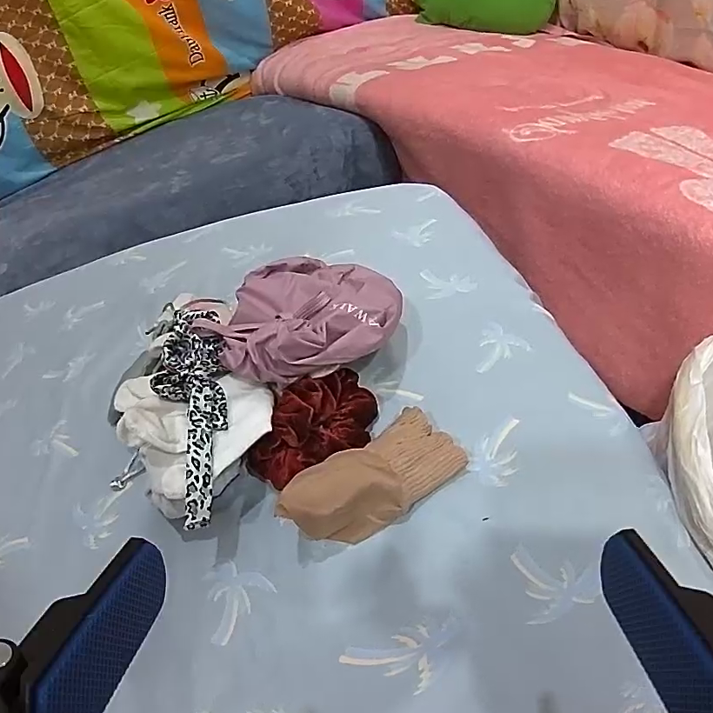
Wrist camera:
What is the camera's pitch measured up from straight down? 48°
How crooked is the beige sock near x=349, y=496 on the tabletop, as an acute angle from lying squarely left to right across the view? 39°
